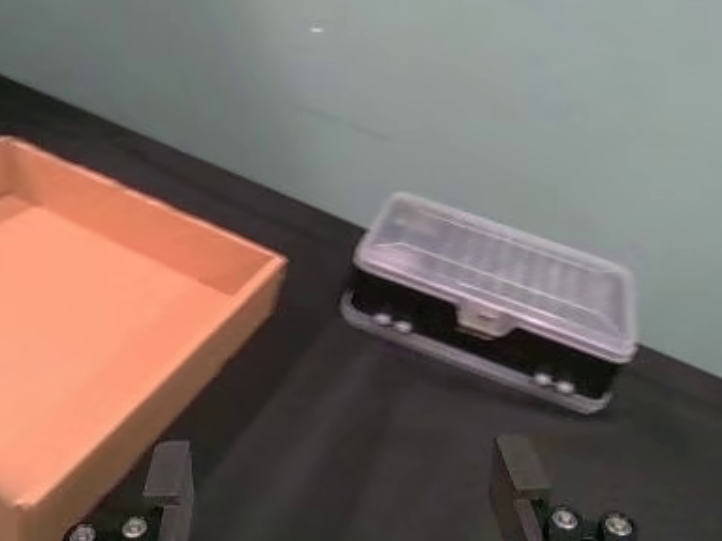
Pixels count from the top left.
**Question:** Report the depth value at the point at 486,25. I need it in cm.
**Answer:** 69.9cm

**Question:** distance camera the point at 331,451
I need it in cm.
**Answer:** 36.2cm

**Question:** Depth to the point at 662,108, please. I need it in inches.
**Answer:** 26.6in

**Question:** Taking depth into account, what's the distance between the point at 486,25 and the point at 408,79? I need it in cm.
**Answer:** 9.5cm

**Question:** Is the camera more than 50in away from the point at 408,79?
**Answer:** no

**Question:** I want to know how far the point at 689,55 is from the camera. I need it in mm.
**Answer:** 648mm

